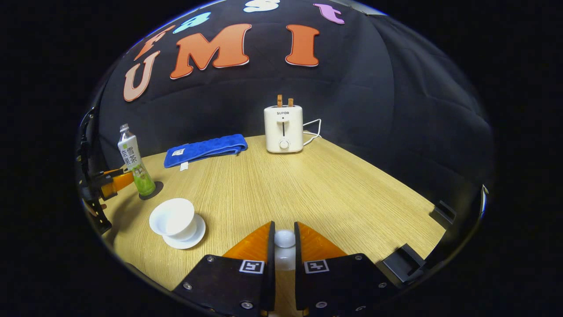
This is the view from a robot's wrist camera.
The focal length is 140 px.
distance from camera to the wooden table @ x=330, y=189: 29.3 centimeters
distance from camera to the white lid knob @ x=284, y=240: 11.3 centimeters
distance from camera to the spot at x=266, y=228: 13.0 centimeters
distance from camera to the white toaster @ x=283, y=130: 46.1 centimeters
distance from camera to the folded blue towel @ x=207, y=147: 51.4 centimeters
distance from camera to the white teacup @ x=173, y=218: 15.2 centimeters
